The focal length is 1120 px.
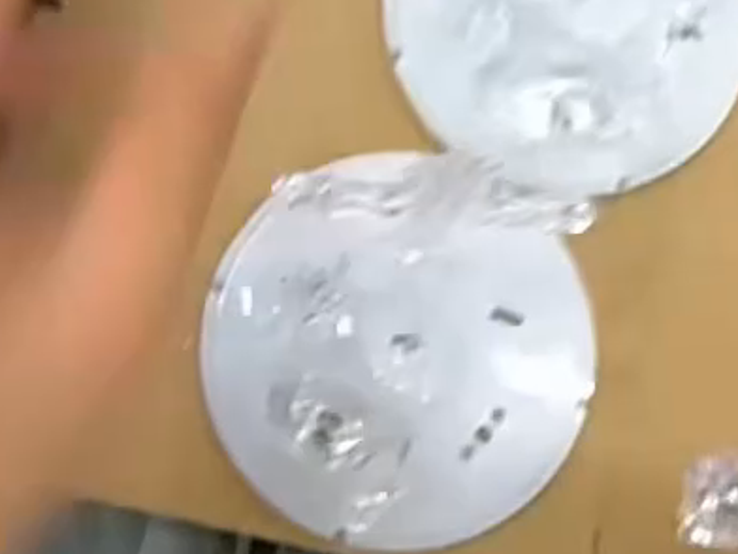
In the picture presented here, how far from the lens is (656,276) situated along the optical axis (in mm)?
393

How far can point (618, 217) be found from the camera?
393mm

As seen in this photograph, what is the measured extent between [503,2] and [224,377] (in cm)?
15.6

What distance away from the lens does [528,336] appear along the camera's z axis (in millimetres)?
383

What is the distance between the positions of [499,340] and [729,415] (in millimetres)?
85

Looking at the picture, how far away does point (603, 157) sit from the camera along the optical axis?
393mm

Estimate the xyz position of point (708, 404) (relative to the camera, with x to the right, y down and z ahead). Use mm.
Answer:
(118, 44, 388)

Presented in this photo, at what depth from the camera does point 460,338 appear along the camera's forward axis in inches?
14.93

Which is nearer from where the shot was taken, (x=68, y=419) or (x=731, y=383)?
(x=68, y=419)

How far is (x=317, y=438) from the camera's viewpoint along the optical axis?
0.369 metres

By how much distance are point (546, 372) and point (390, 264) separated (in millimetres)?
66

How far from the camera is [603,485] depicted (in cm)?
38.7

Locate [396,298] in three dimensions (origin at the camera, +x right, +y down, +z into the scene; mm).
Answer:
(9, 7, 373)

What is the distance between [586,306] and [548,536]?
0.260ft

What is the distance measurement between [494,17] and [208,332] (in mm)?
143

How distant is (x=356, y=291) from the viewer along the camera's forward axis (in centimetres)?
36.7

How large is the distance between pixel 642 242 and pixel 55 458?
0.906 ft

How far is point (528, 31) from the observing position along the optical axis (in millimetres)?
379

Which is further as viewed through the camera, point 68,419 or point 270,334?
point 270,334

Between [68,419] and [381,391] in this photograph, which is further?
[381,391]

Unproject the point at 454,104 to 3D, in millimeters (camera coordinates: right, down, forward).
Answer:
(30, -60, 387)
